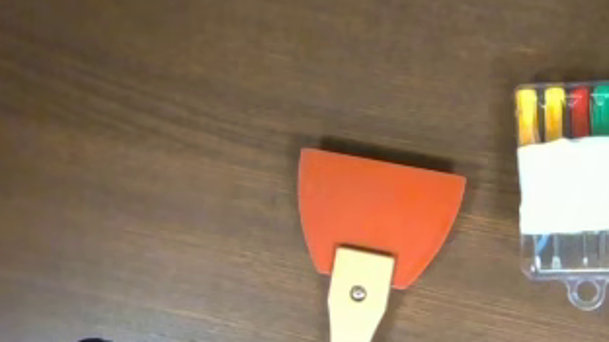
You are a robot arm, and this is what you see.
| depth at the spot at 549,278 | 335 mm |
| lens-to-spot at 47,86 distance | 439 mm |
| camera range gap the spot at 121,135 over the spot at 602,55 | 77 mm |
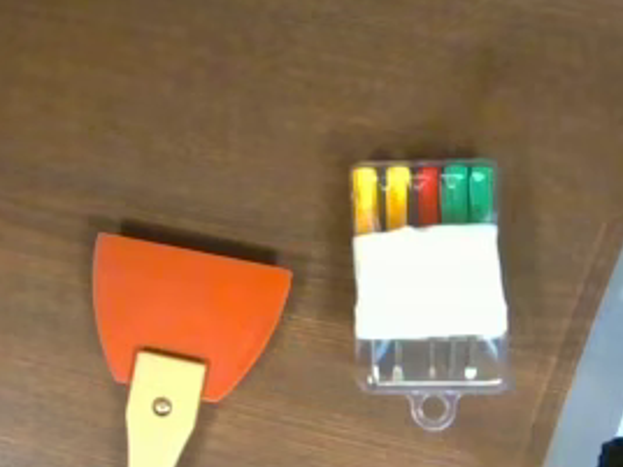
| depth at the spot at 335,87 | 388 mm |
| lens-to-spot at 226,351 distance | 367 mm |
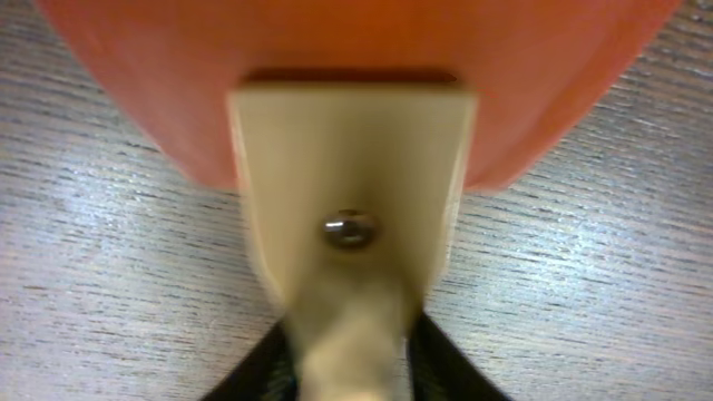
| depth at the spot at 77,120 | 68 mm |
| lens-to-spot at 27,170 distance | 73 mm |
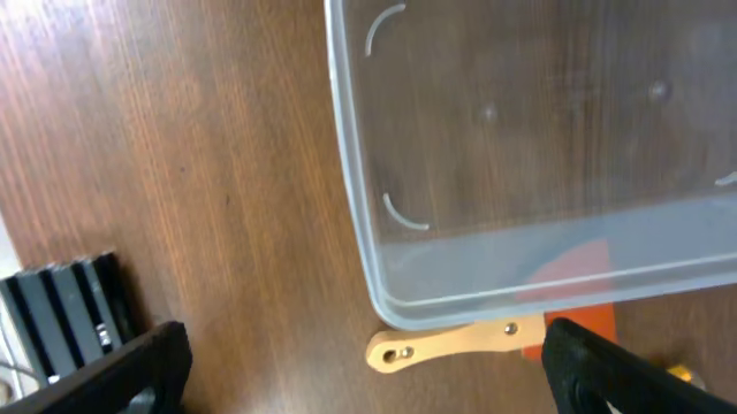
| depth at the spot at 716,92 | 260 mm |
| lens-to-spot at 491,125 distance | 251 mm |
